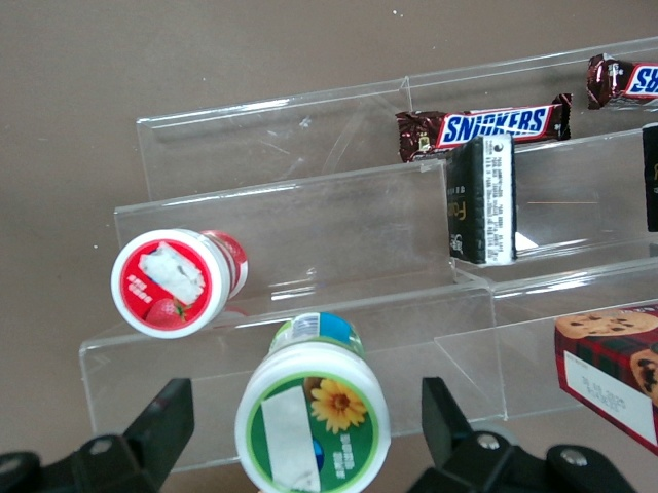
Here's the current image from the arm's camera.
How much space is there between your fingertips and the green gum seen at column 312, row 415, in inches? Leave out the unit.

0.8

